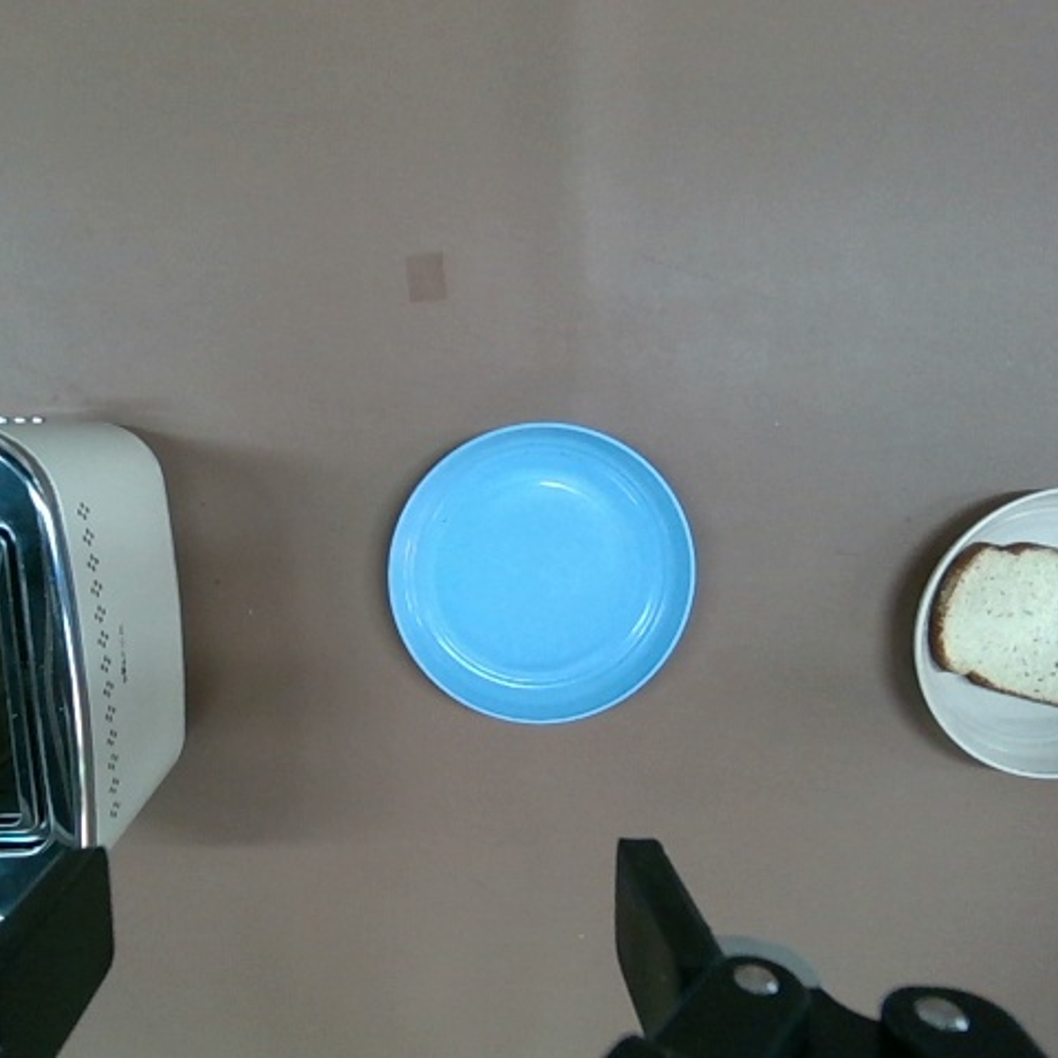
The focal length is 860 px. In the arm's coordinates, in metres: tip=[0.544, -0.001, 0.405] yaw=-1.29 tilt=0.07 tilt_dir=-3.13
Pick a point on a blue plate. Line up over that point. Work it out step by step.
Blue plate: pixel (541, 563)
Going straight down, the gripper lands at: (420, 538)
Error right in the picture ~ 0.080 m
Error up in the picture ~ -0.019 m
Picture right, in the arm's axes = (cos(yaw), sin(yaw)) = (cos(-1.29), sin(-1.29)) = (0.277, -0.961)
Picture up, in the arm's axes = (-sin(yaw), cos(yaw)) = (0.961, 0.277)
Move = error right * picture right + error up * picture up = 0.080 * (0.277, -0.961) + (-0.019) * (0.961, 0.277) = (0.004, -0.082) m
New position = tip + move = (0.544, -0.001) + (0.004, -0.082) = (0.548, -0.083) m
Length of the move = sqrt(0.004**2 + (-0.082)**2) = 0.082 m
Lined up before the move (within 0.02 m)? 0.082 >= 0.02, so no
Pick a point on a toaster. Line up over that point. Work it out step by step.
Toaster: pixel (16, 530)
Going straight down, the gripper lands at: (420, 538)
Error right in the picture ~ -0.181 m
Error up in the picture ~ 0.032 m
Picture right, in the arm's axes = (cos(yaw), sin(yaw)) = (cos(-1.29), sin(-1.29)) = (0.277, -0.961)
Picture up, in the arm's axes = (-sin(yaw), cos(yaw)) = (0.961, 0.277)
Move = error right * picture right + error up * picture up = -0.181 * (0.277, -0.961) + 0.032 * (0.961, 0.277) = (-0.019, 0.183) m
New position = tip + move = (0.544, -0.001) + (-0.019, 0.183) = (0.525, 0.182) m
Length of the move = sqrt((-0.019)**2 + 0.183**2) = 0.184 m
Lined up before the move (within 0.02 m)? 0.184 >= 0.02, so no
